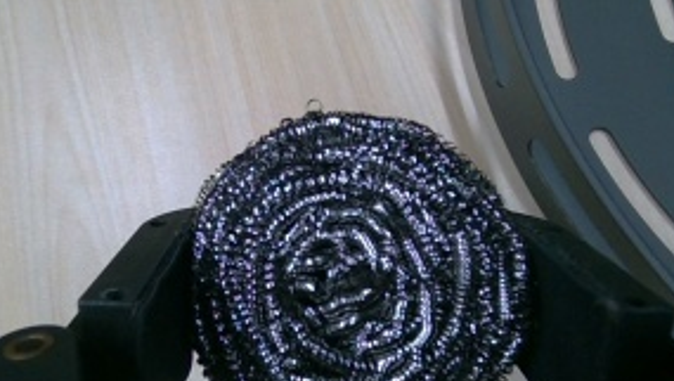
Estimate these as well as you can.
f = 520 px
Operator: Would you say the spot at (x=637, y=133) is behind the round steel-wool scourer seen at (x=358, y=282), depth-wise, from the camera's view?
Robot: Yes.
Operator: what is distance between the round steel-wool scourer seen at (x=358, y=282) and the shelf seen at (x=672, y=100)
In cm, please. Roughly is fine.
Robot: 17
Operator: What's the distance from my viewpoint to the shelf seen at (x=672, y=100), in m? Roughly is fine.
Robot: 0.19
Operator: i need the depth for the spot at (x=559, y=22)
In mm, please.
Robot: 200
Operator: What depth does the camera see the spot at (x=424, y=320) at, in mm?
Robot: 68
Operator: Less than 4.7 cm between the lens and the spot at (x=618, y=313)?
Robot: No.
